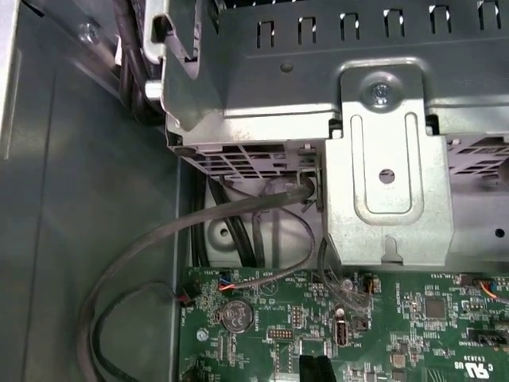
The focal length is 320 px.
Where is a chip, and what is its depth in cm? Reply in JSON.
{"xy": [433, 305], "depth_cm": 19.0}
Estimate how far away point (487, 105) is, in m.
0.12
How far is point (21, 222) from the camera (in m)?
0.09
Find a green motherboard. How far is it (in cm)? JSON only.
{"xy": [430, 326], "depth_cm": 18.9}
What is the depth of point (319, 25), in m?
0.14
